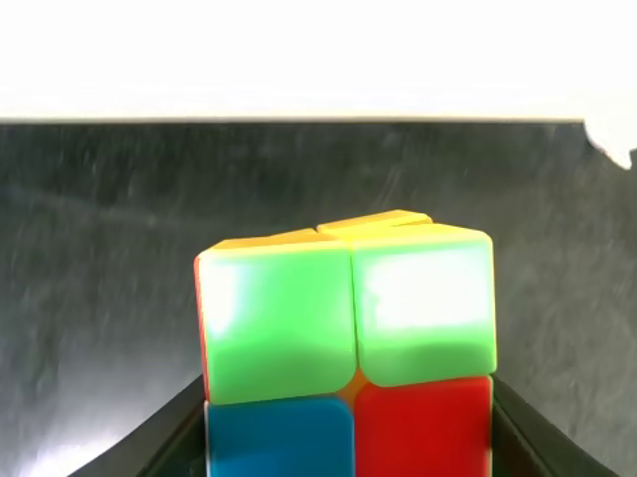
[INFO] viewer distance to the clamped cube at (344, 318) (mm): 76
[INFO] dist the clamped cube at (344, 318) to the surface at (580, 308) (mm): 270
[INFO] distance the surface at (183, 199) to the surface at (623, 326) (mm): 300
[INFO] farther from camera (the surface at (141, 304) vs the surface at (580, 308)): surface at (580, 308)
